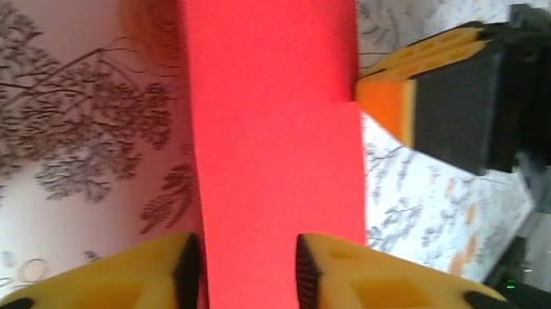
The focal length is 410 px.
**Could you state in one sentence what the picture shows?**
The picture shows yellow and black gripper fingers near a bright red piece on a pale, plant-patterned surface, with a black and orange-yellow object at the upper right.

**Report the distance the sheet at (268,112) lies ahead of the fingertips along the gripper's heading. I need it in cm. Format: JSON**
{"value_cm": 8.7}

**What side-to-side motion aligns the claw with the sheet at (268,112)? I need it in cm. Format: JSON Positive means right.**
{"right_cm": 1.0}

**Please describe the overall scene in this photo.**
A bright red, flat-looking piece runs down the middle of the view, over a pale surface printed with dark, plant-like designs. Two yellow and black gripper fingers reach in from the bottom edge. At the upper right, a blurry black and orange-yellow object with a ridged side touches or overlaps the edge of the red piece.

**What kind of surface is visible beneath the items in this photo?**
A pale surface with a printed plant pattern.

